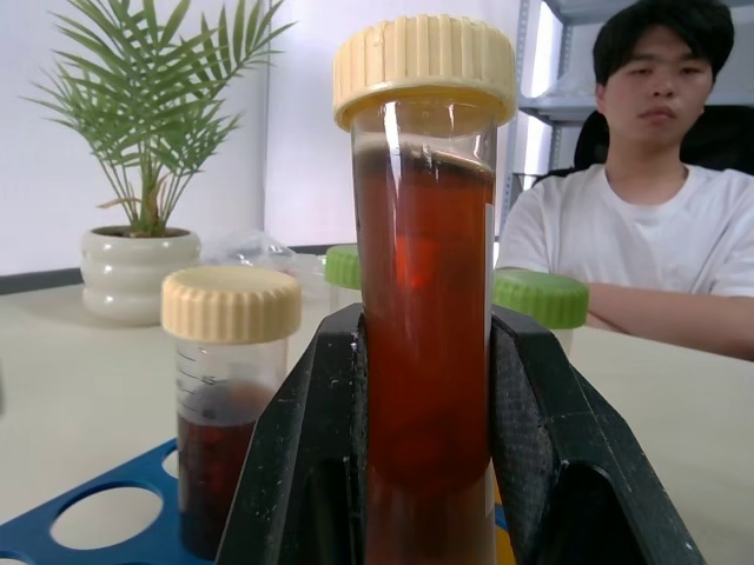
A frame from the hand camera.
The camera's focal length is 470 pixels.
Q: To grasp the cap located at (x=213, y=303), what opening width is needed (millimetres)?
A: around 33 mm
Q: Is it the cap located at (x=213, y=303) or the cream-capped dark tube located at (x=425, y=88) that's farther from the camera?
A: the cap
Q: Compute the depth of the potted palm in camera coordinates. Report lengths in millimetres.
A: around 357 mm
